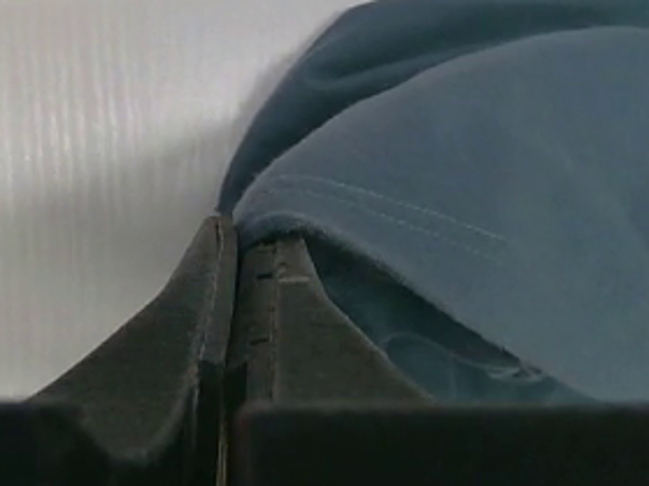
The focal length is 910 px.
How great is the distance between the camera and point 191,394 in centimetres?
8.2

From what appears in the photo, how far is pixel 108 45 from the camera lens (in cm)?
29.2

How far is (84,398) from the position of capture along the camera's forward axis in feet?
0.260

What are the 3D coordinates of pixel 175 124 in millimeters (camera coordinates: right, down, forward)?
(-50, -40, 301)

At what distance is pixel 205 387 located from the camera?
0.084 metres

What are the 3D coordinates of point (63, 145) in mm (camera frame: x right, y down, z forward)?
(-83, -31, 288)

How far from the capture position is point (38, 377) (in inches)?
11.36

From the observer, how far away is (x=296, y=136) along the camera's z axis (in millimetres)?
309

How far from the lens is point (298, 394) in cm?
8.1

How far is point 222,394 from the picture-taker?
84 mm

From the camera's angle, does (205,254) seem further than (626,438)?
Yes

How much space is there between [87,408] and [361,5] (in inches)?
10.58

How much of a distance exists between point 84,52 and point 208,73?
42mm

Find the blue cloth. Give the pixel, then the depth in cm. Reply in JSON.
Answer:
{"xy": [645, 191], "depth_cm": 31.6}

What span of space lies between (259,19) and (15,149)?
9.3 centimetres
